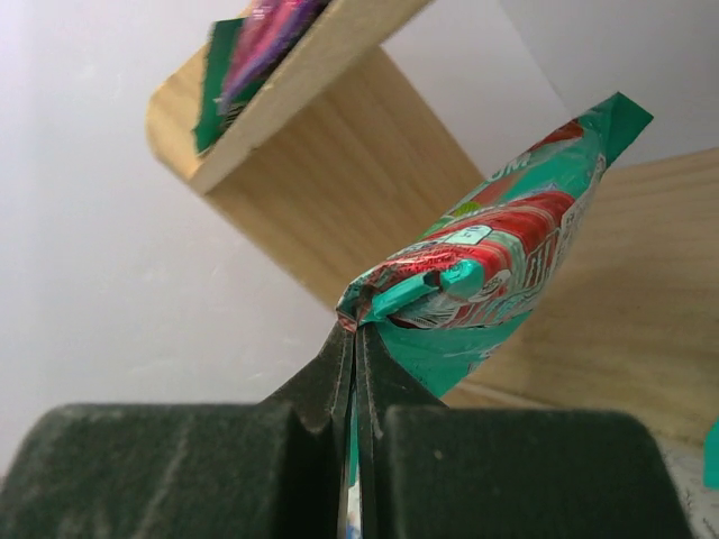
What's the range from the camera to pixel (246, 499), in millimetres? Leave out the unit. 30
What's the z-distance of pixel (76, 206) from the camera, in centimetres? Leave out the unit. 47.8
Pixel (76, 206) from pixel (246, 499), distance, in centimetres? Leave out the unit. 54.7
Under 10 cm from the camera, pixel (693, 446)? no
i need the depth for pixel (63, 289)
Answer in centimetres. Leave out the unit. 49.5
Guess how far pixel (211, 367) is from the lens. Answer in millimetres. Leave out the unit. 563
